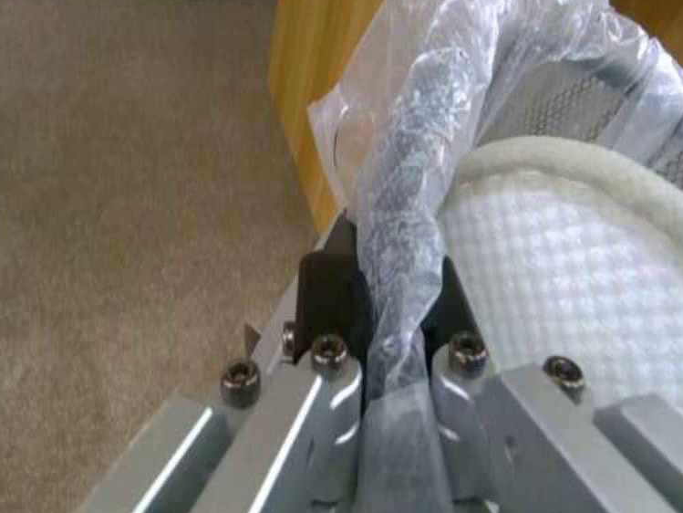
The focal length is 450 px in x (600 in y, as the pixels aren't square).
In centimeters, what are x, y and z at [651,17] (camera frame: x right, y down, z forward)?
(48.0, -27.7, 69.4)

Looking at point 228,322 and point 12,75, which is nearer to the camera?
point 228,322

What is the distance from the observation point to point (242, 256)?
56.6 cm

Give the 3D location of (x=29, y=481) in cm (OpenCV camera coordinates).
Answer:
(-27.4, 14.8, 38.0)

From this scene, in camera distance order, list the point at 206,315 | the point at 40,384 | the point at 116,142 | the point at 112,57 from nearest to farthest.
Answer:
1. the point at 40,384
2. the point at 206,315
3. the point at 116,142
4. the point at 112,57

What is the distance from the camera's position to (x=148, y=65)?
2.284 feet

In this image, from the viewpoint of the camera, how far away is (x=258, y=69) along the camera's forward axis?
769 mm

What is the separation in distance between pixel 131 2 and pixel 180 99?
0.216 m

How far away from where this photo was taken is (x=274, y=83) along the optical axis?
0.720 m

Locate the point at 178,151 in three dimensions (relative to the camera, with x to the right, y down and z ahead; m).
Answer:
(-0.233, -0.112, 0.624)

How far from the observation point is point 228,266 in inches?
21.73

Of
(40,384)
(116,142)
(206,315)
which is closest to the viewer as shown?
(40,384)

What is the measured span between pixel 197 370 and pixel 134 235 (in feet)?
0.523

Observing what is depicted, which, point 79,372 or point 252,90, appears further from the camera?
point 252,90

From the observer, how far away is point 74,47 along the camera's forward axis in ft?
2.189

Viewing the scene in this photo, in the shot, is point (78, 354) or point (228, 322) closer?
point (78, 354)

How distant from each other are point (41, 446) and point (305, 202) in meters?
0.384

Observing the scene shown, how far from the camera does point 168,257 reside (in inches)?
20.95

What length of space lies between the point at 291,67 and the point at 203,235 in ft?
0.768

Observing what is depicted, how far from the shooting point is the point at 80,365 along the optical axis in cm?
44.1

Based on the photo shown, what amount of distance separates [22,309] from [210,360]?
197 millimetres

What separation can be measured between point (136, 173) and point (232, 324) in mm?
214

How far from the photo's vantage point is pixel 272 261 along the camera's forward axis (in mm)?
576
